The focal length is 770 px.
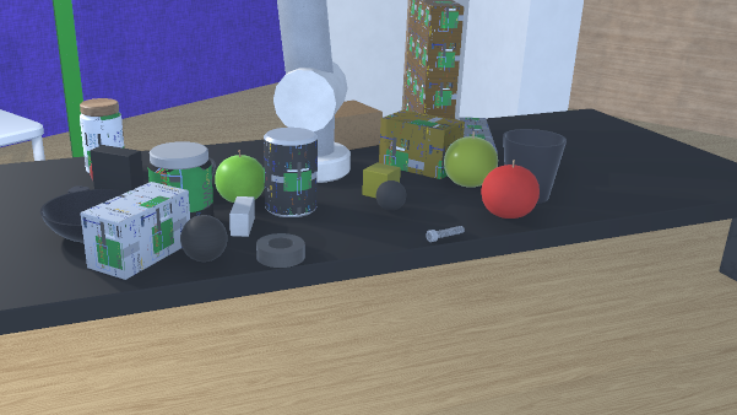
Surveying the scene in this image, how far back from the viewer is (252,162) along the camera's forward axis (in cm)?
107.7

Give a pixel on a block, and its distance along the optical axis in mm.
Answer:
(378, 177), 1124 mm

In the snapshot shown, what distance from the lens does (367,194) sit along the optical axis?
3.749 feet

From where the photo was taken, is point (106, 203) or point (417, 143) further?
point (417, 143)

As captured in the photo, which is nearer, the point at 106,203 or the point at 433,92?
the point at 106,203

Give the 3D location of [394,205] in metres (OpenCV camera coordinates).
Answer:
(0.036, -0.002, 1.075)

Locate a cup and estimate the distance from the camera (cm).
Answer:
(535, 156), 110.1 cm

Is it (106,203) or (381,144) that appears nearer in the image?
(106,203)

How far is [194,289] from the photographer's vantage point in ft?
2.86

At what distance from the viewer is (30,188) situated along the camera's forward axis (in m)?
1.13

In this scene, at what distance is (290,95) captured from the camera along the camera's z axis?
1.15m

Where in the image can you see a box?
[433,54]

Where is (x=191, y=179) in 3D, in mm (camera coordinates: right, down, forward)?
(-225, -35, 963)

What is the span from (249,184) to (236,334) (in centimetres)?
96.7

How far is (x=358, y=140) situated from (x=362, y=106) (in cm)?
7.5

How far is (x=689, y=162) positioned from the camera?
134.4 cm

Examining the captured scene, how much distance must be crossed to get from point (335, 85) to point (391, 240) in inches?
11.30

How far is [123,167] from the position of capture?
1.01 metres

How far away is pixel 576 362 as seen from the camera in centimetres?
189.7

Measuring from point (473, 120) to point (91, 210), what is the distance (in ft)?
2.53
